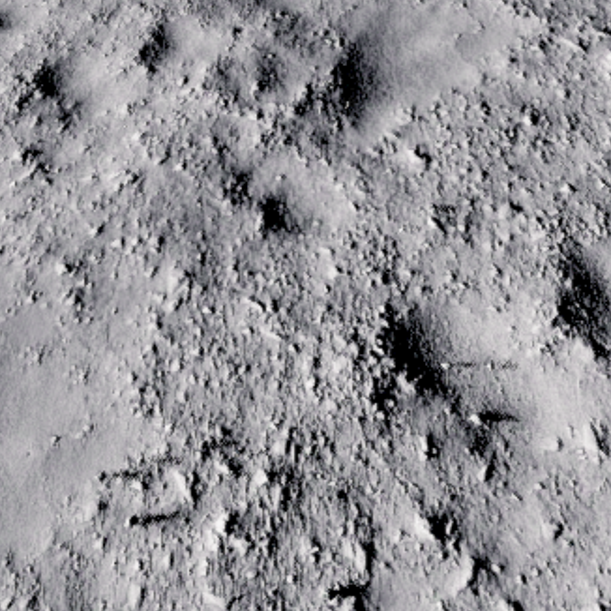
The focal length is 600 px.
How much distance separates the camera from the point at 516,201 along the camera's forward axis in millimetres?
3880

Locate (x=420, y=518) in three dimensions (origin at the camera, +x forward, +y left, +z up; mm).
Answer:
(3281, -578, -1026)

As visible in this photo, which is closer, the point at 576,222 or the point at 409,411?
the point at 409,411

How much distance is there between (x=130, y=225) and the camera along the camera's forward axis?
4.34 meters

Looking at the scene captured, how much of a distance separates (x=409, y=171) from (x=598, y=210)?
1.23 metres

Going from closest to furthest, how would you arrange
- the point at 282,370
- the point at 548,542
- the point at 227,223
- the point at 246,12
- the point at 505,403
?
the point at 548,542 < the point at 505,403 < the point at 282,370 < the point at 227,223 < the point at 246,12

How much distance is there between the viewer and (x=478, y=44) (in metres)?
4.52

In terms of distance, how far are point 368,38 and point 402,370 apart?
2.85 metres

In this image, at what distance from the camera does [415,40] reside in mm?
4652

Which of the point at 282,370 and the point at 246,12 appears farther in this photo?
the point at 246,12

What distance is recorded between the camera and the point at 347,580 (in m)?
3.24

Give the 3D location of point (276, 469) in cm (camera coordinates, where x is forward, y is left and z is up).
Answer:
(350, 16, -85)

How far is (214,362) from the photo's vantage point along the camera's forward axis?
3815 millimetres

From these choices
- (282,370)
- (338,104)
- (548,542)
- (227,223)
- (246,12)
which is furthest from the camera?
(246,12)

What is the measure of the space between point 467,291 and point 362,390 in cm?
88

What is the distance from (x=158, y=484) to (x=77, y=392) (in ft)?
2.63

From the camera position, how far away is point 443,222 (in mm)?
3917

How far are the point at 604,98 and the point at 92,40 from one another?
14.8 ft

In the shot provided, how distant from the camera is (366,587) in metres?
3.21

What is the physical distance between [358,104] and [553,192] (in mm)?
1573

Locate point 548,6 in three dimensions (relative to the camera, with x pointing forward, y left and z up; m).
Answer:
(4.58, -2.00, 2.46)

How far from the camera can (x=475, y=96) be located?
4.30 m

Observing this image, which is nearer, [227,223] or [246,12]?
[227,223]
